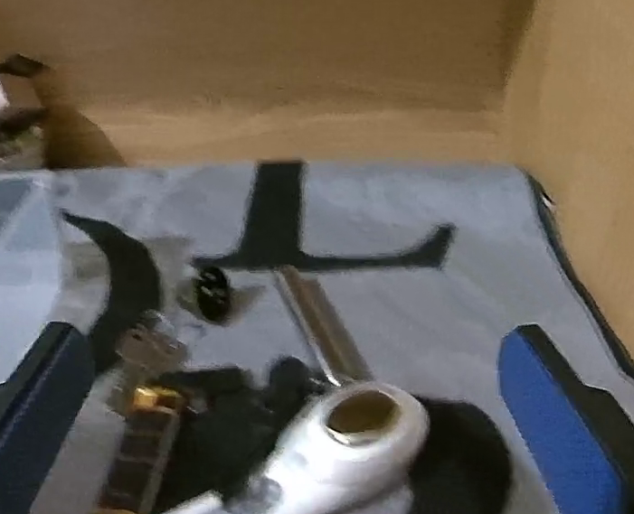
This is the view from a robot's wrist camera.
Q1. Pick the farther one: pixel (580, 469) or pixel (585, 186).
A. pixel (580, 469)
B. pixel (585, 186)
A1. B

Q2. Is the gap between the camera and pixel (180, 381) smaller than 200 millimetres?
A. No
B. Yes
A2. A

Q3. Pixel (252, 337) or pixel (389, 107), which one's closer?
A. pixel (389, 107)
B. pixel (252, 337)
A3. B

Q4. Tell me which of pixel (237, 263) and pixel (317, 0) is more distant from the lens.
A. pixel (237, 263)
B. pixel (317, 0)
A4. B

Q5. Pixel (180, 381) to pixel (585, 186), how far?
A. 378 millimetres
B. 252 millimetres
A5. B

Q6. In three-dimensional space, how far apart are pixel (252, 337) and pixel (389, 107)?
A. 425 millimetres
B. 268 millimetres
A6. B

